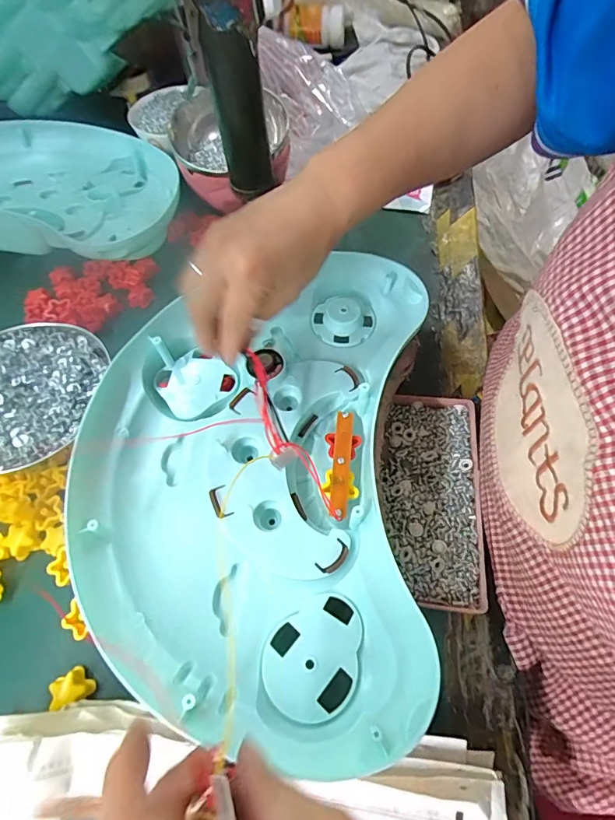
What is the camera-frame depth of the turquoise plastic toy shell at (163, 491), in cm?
30.6
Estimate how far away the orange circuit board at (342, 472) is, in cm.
30.9
